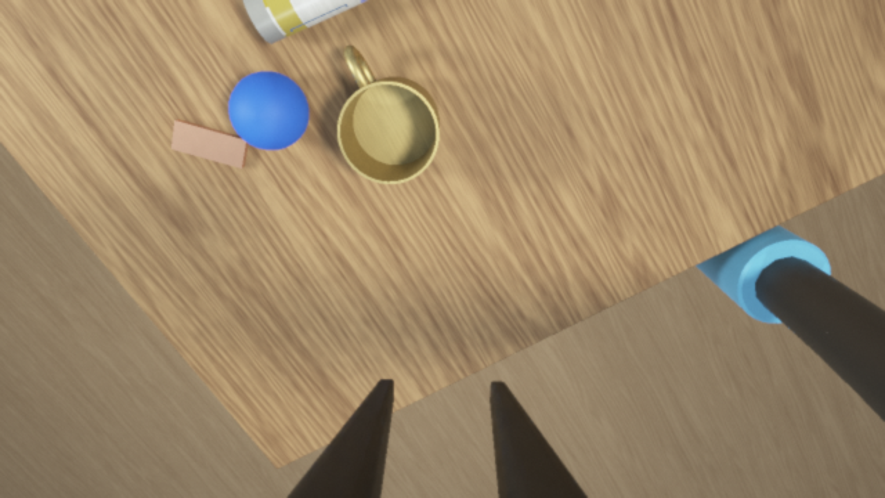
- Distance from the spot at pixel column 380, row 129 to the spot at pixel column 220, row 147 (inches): 5.9 inches
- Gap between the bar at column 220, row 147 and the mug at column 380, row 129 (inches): 3.9 inches
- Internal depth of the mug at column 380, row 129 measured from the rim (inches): 2.5 inches
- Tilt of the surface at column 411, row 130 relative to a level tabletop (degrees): 0°
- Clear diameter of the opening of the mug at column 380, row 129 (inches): 3.1 inches
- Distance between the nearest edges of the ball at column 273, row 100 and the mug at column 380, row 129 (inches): 1.3 inches
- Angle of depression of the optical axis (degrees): 70°
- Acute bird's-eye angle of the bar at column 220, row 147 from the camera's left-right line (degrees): 16°
